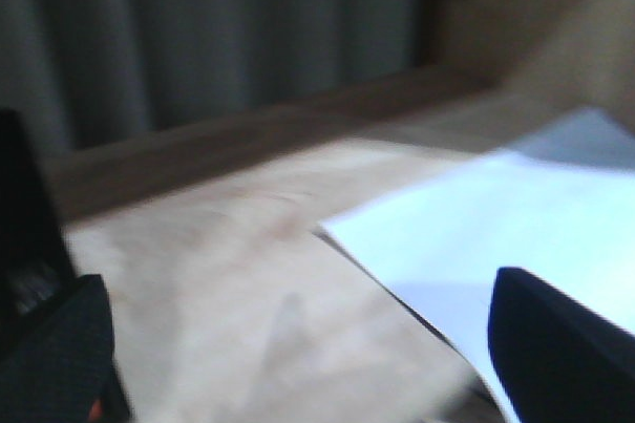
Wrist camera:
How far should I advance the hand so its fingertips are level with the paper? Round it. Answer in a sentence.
Only counting the approach direction, the paper is forward of the fingertip plane by 21 cm.
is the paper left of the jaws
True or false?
false
